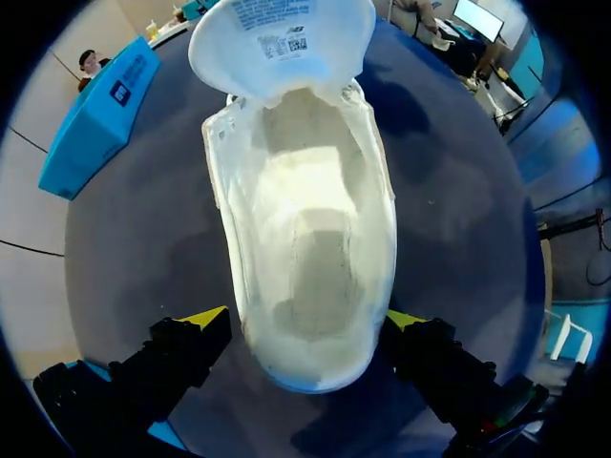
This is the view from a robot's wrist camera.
[INFO] depth of point (401,362): 0.061 meters
[INFO] depth of point (150,307): 0.179 meters
[INFO] depth of point (423,98): 0.202 meters
[INFO] depth of point (398,232): 0.174 meters
[INFO] depth of point (221,272): 0.180 meters
[INFO] depth of point (176,274): 0.184 meters
[INFO] camera range to point (421,135): 0.190 meters
